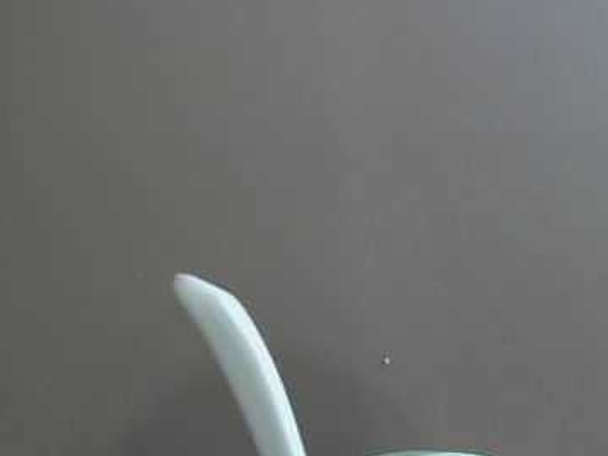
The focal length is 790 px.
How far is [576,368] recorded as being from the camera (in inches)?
13.43

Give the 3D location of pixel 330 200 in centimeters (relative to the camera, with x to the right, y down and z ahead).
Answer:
(1.0, -1.0, 29.5)

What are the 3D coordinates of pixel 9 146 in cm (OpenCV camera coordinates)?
(-9.4, -2.6, 24.7)

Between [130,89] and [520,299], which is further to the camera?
[520,299]

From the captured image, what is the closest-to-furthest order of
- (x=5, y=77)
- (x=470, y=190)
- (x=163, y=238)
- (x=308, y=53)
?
1. (x=5, y=77)
2. (x=163, y=238)
3. (x=308, y=53)
4. (x=470, y=190)

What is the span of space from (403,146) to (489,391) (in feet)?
0.336

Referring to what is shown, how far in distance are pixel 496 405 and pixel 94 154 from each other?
184 millimetres

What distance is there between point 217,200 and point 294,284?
0.137ft

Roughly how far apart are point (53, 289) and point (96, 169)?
0.041 meters

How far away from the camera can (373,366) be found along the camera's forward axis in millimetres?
301

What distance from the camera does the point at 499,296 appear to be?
0.326 metres

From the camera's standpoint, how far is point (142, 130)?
0.266 metres

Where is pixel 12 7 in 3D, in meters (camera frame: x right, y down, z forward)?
(-0.094, -0.071, 0.248)

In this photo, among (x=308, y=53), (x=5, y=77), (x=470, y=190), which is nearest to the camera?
(x=5, y=77)

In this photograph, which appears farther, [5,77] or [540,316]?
[540,316]

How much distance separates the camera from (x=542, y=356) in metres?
0.334

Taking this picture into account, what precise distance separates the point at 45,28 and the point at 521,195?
7.81 inches

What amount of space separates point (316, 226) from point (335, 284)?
0.074 feet

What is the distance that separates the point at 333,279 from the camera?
0.295 m

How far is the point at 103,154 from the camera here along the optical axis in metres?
0.260

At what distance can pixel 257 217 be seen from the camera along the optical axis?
0.928ft

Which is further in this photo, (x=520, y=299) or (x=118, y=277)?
(x=520, y=299)

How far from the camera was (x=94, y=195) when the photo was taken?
25.9cm
